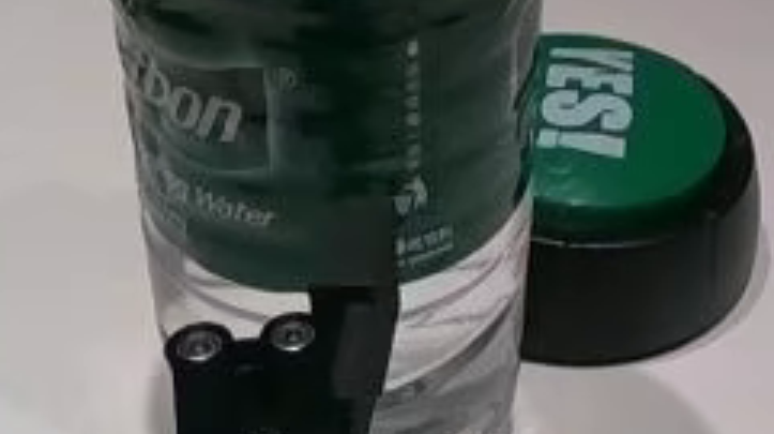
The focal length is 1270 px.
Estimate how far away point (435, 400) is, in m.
0.212
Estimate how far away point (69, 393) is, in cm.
25.7
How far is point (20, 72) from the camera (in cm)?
34.6
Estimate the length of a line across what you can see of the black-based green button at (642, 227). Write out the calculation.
True span ≈ 7.6 cm
Edges: (637, 362), (650, 50)
Span in pixels = sqrt((650 - 637)^2 + (362 - 50)^2) = 312 px
